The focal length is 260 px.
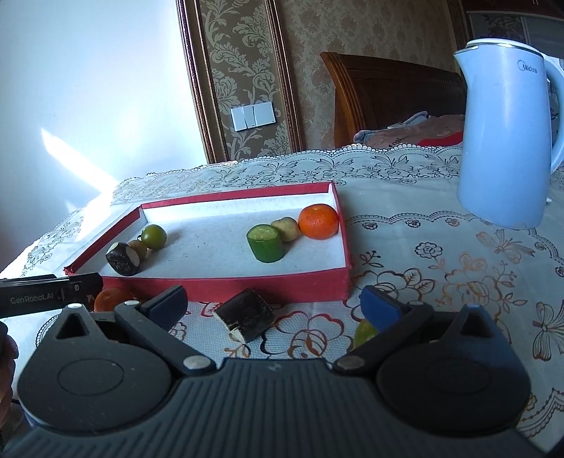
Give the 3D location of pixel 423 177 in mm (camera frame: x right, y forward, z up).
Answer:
(259, 398, 78)

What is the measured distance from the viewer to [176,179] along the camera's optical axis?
64.2 cm

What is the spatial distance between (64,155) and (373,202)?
3.231ft

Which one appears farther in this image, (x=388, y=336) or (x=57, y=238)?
(x=57, y=238)

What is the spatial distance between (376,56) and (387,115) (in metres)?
0.418

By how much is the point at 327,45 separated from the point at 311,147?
539 millimetres

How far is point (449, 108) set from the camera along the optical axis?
1.555 metres

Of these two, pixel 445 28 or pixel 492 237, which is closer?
pixel 492 237

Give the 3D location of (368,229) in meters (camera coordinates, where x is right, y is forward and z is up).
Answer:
(0.108, 0.285, -0.007)

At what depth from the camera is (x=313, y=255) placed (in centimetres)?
26.2

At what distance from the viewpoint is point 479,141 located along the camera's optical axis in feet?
0.786

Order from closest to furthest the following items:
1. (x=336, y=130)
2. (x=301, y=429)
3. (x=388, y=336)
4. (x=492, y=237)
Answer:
(x=301, y=429)
(x=388, y=336)
(x=492, y=237)
(x=336, y=130)

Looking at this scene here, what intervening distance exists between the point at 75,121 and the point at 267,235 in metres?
0.903

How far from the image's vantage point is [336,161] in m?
0.536

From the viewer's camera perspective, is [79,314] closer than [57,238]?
Yes

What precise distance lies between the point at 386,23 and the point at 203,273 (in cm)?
178.3

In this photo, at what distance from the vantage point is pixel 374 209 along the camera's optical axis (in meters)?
0.322

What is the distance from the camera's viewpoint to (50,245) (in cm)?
42.1

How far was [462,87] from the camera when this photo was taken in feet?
5.661

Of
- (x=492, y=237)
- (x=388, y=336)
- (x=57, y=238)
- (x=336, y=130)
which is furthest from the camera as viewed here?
(x=336, y=130)

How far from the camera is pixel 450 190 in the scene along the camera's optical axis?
13.22 inches

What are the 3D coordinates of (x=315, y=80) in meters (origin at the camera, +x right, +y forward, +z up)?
(0.194, 1.083, 0.659)

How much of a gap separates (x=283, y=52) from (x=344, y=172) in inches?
29.60
